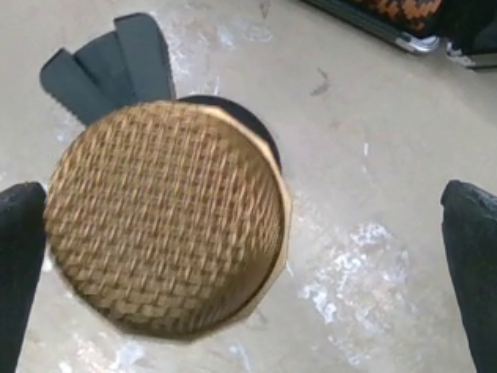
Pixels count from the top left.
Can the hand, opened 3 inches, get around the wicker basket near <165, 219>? yep
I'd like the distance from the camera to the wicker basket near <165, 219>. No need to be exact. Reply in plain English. Seen from the camera, the wicker basket near <165, 219> lies at a depth of 5 inches.
